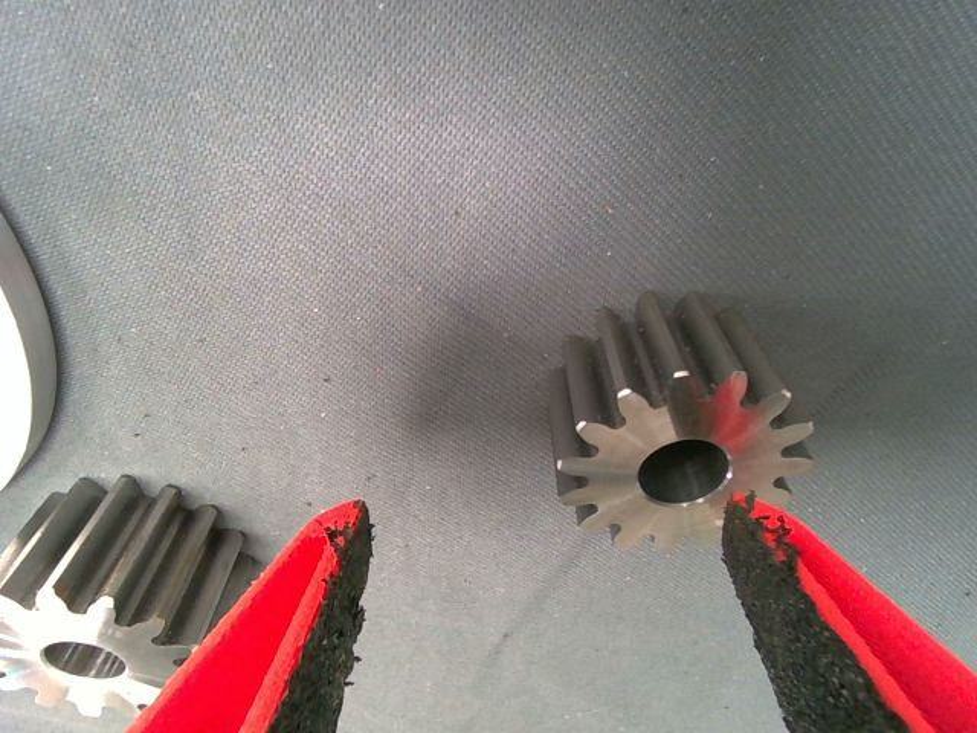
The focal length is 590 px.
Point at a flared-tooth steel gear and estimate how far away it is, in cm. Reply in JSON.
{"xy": [673, 416], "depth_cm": 9.0}
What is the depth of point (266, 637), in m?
0.065
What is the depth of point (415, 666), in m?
0.178
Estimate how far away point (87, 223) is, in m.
0.096
